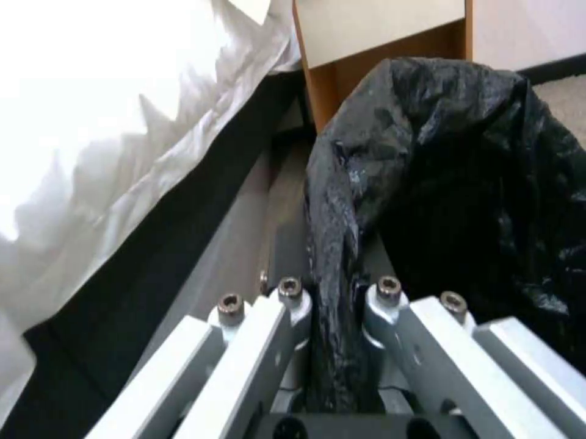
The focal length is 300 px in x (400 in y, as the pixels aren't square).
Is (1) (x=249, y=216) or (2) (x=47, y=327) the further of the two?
(1) (x=249, y=216)

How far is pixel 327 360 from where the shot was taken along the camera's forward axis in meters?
0.089

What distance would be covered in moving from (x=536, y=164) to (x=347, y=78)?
99.9 centimetres

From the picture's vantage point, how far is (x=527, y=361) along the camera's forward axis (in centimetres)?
6.8

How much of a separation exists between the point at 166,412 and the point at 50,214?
9.59 inches

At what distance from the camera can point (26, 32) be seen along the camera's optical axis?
24.9 centimetres

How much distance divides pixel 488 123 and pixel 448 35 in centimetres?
71.8

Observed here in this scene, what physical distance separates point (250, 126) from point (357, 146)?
585 millimetres

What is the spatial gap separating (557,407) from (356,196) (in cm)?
6.8

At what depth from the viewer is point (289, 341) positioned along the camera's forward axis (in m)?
0.088

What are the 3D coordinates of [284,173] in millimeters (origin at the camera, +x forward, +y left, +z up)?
(1077, 30, 124)

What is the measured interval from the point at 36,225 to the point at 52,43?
12.8 centimetres

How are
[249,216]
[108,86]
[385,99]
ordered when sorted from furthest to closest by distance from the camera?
1. [249,216]
2. [108,86]
3. [385,99]

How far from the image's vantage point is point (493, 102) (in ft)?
0.459

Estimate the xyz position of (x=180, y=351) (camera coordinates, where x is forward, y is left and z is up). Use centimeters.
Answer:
(7.5, 2.8, -2.5)

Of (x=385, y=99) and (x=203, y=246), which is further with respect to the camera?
(x=203, y=246)

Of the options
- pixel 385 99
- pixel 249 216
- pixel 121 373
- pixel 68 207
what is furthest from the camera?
pixel 249 216

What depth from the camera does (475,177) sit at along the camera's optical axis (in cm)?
16.0

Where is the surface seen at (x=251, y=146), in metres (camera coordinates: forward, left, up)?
(0.684, 0.093, 0.126)

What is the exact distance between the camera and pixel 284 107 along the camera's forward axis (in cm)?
89.0

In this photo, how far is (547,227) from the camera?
0.508 feet

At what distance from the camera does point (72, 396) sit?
0.976 feet

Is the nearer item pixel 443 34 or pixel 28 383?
pixel 28 383
